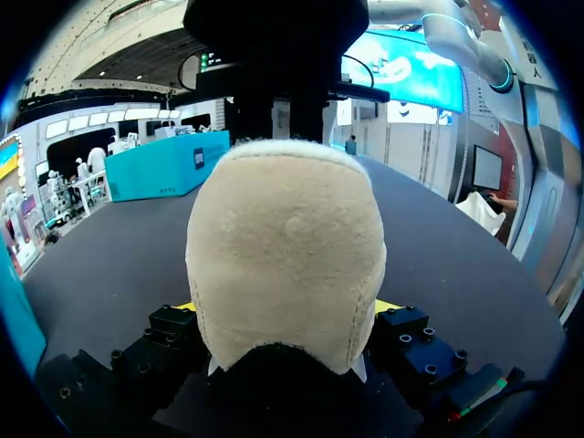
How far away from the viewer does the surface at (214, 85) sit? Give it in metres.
0.087
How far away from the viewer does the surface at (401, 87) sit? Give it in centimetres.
95.6
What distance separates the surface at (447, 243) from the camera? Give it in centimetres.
21.0
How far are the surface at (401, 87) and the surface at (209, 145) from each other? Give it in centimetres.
135.3
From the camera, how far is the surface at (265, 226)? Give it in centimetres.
5.0
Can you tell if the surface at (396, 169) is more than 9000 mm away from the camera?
No.
